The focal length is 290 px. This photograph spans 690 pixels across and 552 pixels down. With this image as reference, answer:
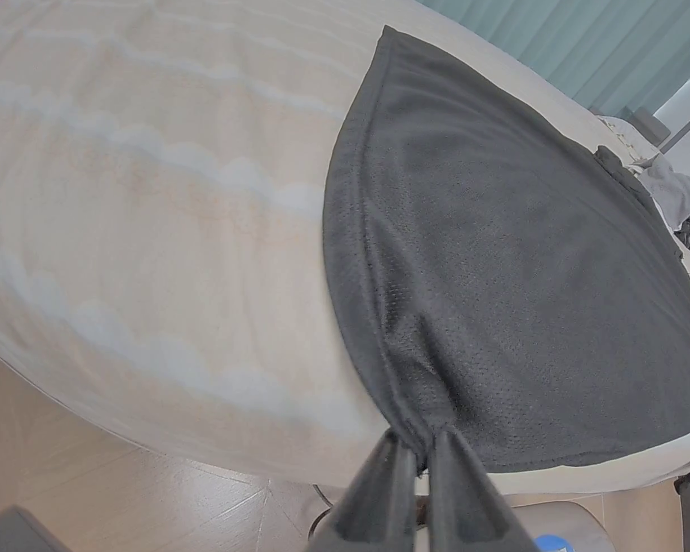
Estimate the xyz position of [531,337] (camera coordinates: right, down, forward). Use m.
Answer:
(0.088, 0.030, 0.119)

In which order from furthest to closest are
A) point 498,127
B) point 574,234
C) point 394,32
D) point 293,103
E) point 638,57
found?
point 638,57 > point 394,32 > point 498,127 > point 574,234 > point 293,103

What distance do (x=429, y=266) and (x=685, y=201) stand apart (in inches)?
28.15

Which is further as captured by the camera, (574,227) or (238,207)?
(574,227)

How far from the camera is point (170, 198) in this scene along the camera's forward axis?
0.107m

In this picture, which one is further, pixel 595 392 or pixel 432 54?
pixel 432 54

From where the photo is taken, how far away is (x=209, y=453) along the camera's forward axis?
4.00 inches

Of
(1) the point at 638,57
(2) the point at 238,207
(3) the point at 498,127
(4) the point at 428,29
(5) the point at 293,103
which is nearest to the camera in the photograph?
(2) the point at 238,207

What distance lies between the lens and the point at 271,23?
0.224m

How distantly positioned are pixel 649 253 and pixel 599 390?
0.861ft

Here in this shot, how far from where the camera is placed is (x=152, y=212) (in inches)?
4.03

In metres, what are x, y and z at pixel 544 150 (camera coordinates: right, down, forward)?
(0.209, -0.140, 0.253)

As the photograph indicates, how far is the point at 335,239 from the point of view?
0.112m

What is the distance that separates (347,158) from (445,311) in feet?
0.282

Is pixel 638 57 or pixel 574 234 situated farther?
pixel 638 57

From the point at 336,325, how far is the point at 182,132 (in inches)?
4.47

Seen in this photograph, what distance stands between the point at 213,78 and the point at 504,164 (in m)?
0.212

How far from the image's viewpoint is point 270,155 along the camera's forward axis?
13.1 centimetres

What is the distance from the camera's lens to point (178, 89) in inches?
5.51

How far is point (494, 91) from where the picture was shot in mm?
263

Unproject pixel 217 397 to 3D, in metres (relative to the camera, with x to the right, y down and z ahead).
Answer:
(-0.043, 0.039, 0.091)

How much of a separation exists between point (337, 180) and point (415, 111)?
0.369ft

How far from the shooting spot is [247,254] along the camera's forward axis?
105 millimetres
